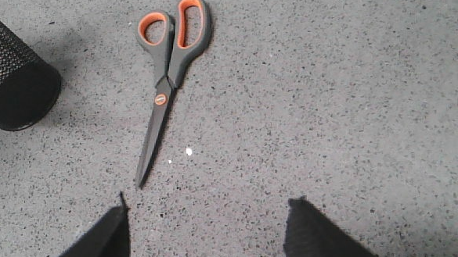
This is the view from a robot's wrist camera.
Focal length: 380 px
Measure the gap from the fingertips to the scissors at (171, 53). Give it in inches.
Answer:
10.3 in.
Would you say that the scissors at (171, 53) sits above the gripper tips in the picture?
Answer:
Yes.
